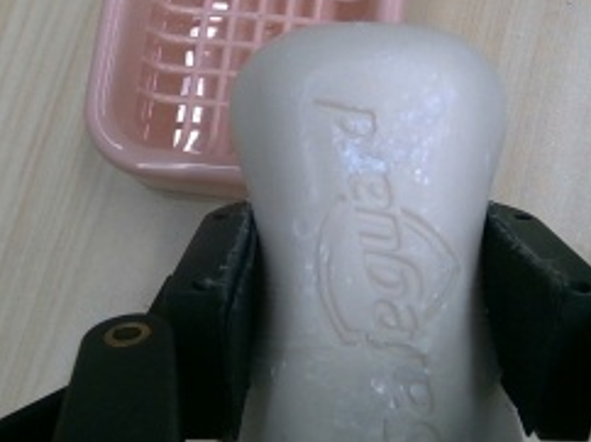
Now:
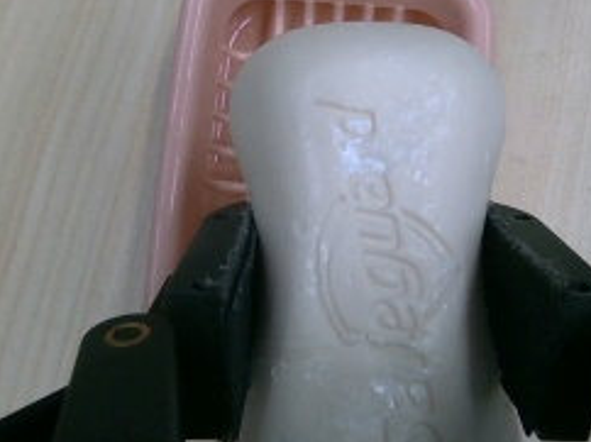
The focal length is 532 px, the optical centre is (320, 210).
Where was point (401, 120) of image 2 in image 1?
moved
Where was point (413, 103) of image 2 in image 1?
moved
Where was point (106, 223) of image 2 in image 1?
[71, 55]
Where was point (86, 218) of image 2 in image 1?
[54, 50]
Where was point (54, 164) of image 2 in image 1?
[29, 3]
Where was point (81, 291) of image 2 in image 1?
[45, 113]
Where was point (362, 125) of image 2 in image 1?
moved
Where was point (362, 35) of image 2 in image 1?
moved
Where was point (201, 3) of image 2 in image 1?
out of view
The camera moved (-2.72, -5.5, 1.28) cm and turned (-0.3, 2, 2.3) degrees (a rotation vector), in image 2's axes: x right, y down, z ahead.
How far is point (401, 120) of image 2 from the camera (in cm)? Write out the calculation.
Match in image 1: it moved, so can't triangulate
Depth ≈ 7.5 cm
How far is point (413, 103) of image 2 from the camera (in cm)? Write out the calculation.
Match in image 1: it moved, so can't triangulate
Depth ≈ 7.6 cm
